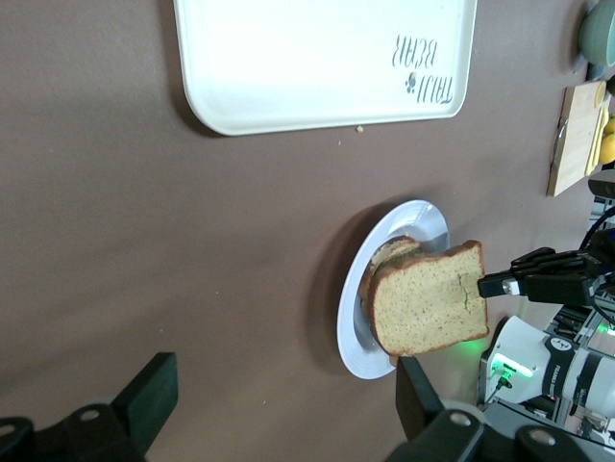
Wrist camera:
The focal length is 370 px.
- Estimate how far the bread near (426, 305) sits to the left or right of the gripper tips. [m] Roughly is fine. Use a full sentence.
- Centering the tool tip on the bread near (426, 305) calls for a sideways translation of 0.15 metres right.
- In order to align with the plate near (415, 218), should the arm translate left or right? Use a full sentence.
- For alignment with the plate near (415, 218), the direction of travel is right.
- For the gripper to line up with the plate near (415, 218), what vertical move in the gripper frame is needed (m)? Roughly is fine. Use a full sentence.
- Seen from the wrist camera, the plate near (415, 218) sits off the gripper axis vertically, at 0.06 metres up.
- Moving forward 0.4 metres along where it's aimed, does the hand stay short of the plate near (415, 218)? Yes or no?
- no
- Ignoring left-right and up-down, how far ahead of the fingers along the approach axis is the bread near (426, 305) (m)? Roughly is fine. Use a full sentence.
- Measured along the approach axis, the fingertips are short of the bread near (426, 305) by 0.28 metres.
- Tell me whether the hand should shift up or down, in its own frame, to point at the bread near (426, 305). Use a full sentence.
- For pointing at the bread near (426, 305), the required vertical shift in gripper coordinates is down.
